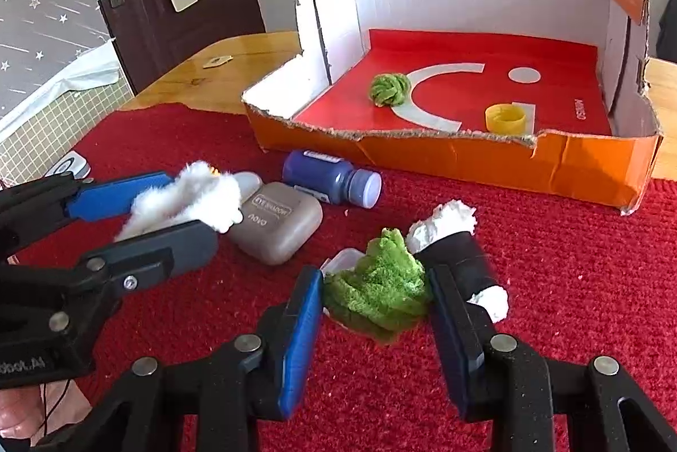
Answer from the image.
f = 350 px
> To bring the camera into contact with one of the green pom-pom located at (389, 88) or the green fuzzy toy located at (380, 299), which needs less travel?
The green fuzzy toy.
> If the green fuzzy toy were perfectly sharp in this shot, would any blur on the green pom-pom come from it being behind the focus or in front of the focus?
Behind the focus.
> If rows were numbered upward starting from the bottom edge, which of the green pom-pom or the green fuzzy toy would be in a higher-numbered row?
The green pom-pom.
